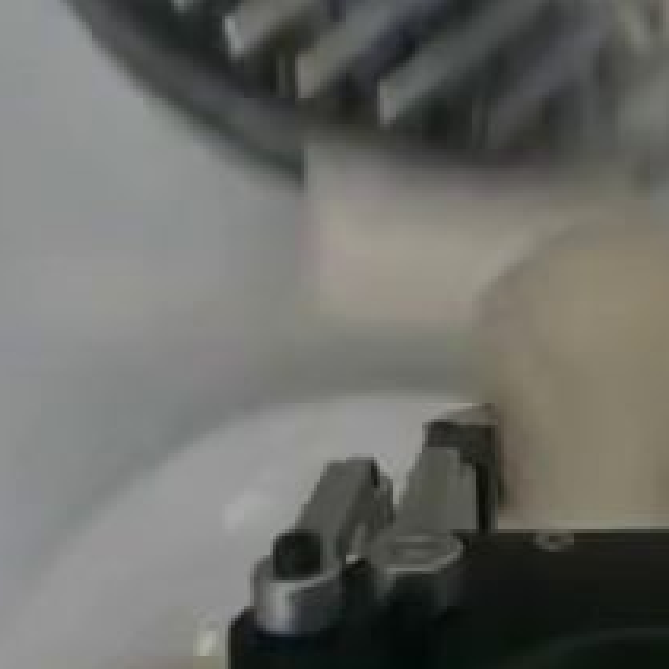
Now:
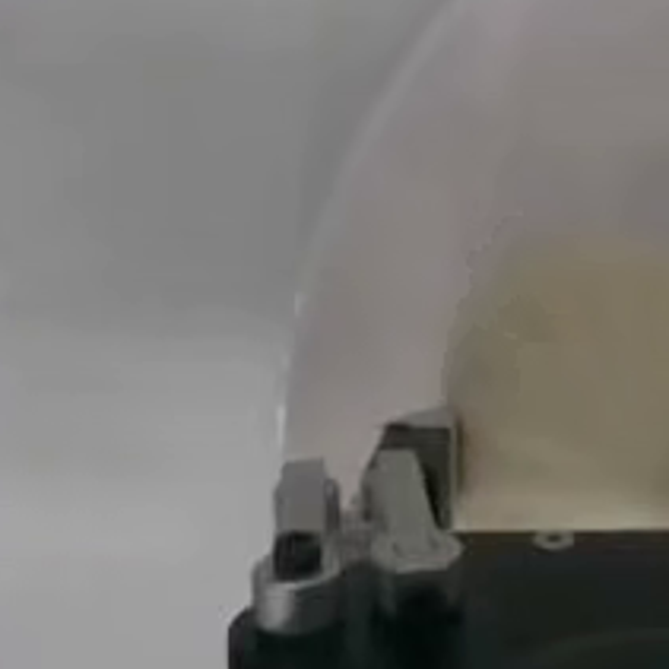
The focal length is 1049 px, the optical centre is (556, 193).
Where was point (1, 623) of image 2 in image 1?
out of view
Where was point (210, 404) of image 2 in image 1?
out of view
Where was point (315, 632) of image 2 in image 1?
on the gripper
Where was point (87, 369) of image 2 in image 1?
out of view
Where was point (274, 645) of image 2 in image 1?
on the gripper
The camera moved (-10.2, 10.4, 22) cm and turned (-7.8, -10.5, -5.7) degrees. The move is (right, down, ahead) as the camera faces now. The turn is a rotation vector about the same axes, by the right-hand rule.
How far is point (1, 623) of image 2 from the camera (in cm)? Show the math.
Same point in image 1: out of view, so can't triangulate
Depth ≈ 25.8 cm
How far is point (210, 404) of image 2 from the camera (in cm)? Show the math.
Same point in image 1: out of view, so can't triangulate
Depth ≈ 25.5 cm
